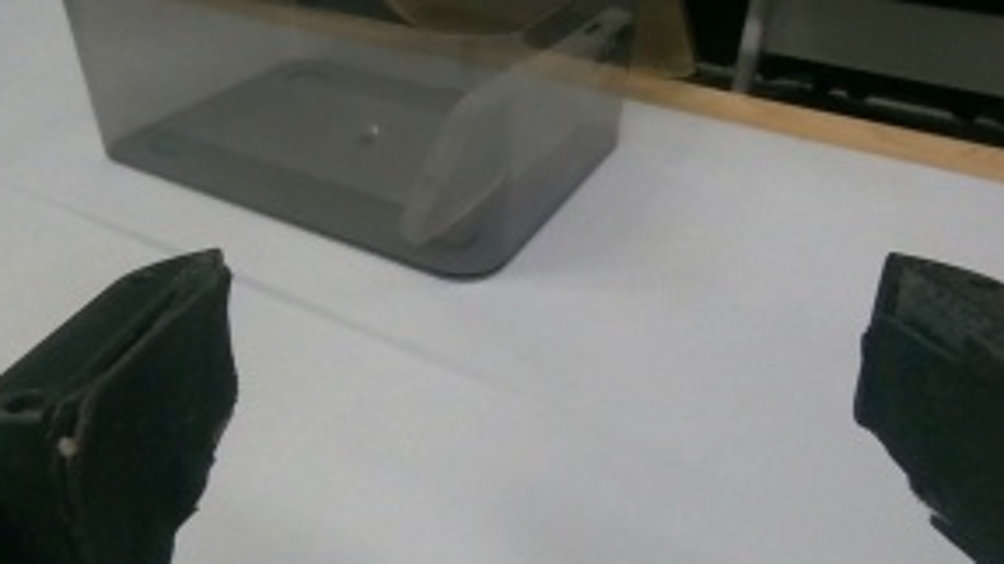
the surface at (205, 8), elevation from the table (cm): 9.0
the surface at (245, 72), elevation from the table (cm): 6.8
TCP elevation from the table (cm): 10.8
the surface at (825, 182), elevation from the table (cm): 0.0
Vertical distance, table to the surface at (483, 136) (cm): 6.2
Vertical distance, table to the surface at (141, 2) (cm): 8.7
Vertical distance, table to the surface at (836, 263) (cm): 0.0
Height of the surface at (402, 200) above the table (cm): 3.2
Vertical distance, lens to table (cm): 17.8
